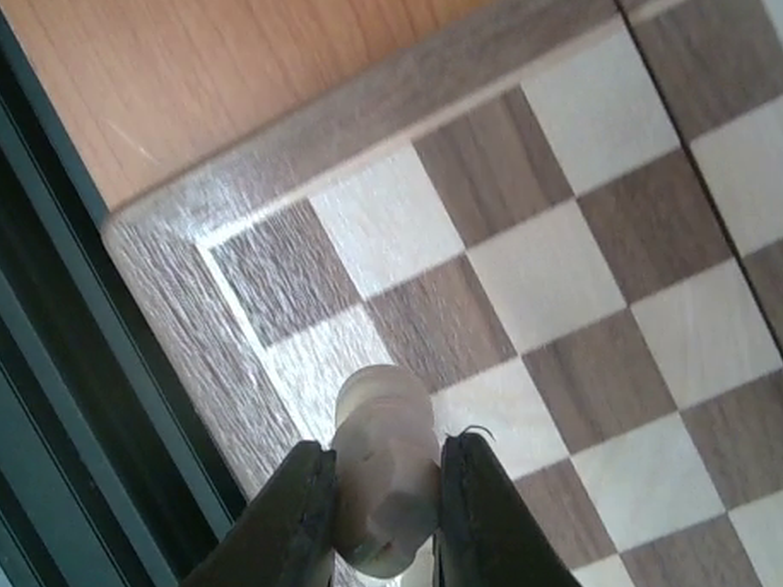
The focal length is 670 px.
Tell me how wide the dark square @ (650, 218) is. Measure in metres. 0.027
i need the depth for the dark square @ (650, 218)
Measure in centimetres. 16.2
